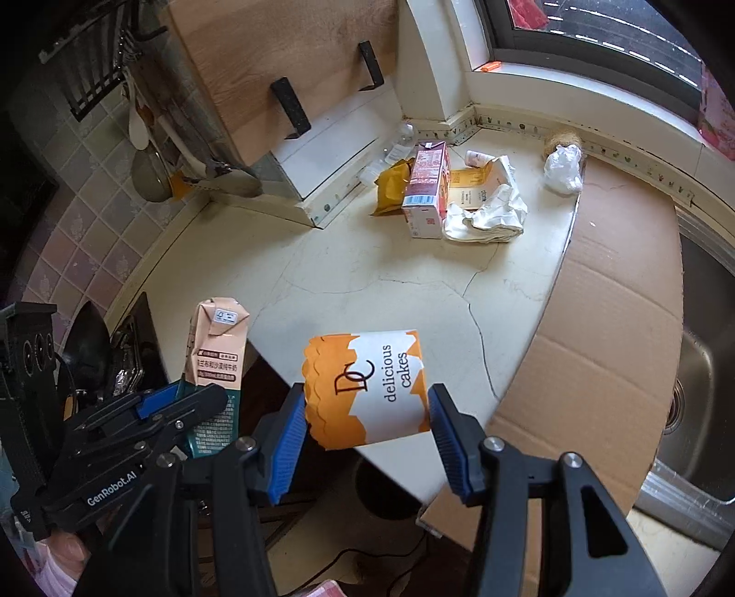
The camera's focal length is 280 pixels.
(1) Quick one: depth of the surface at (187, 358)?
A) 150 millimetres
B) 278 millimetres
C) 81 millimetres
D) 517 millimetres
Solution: A
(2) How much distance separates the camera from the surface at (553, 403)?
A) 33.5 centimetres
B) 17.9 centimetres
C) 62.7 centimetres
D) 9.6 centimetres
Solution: B
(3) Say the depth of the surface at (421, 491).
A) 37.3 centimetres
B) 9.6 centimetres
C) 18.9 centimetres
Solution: C
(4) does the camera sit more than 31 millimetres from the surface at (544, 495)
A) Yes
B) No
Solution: A
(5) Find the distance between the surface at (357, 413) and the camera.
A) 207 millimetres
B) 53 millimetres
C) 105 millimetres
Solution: C
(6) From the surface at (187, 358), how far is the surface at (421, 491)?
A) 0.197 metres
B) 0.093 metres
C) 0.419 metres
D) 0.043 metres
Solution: A
